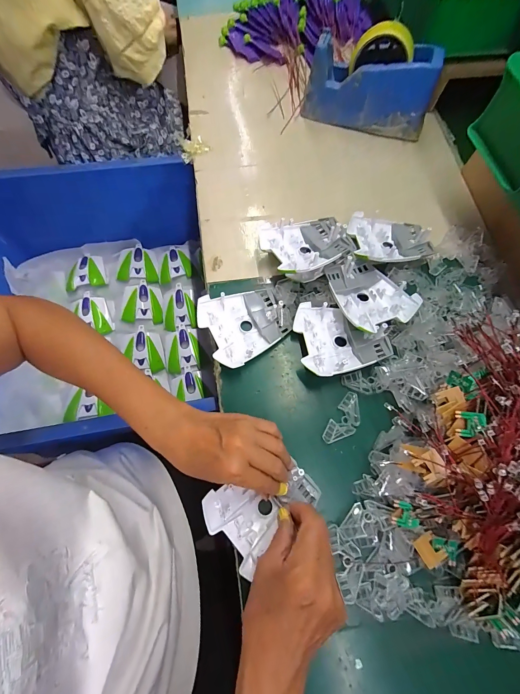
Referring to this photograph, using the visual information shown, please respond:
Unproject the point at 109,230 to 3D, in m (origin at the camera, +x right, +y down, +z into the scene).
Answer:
(-0.348, -0.268, 0.676)

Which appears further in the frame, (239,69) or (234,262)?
(239,69)

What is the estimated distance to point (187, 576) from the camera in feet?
1.40

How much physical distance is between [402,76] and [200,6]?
60.0 centimetres

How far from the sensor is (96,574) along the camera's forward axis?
30.8 centimetres

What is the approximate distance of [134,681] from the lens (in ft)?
0.97

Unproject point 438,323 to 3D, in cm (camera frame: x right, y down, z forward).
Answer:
(23.2, -3.0, 37.9)

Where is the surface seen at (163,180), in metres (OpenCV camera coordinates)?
(-0.193, -0.331, 0.581)

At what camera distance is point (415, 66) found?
0.42 m

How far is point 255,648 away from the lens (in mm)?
218

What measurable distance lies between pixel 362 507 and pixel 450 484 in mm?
90

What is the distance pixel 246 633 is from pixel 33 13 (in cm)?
79.0

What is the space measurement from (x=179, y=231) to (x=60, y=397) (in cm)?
45.0

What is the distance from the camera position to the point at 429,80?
0.43m

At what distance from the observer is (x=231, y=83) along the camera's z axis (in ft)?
1.79

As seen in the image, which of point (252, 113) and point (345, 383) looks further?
point (252, 113)

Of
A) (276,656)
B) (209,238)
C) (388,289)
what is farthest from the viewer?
(209,238)

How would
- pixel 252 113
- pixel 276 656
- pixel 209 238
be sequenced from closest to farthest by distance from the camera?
1. pixel 276 656
2. pixel 209 238
3. pixel 252 113

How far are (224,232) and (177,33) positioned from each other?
2.117 feet

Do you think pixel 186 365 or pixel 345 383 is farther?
pixel 186 365

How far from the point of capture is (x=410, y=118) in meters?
0.47

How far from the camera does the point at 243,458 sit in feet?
0.86

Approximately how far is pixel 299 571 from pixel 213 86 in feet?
2.43
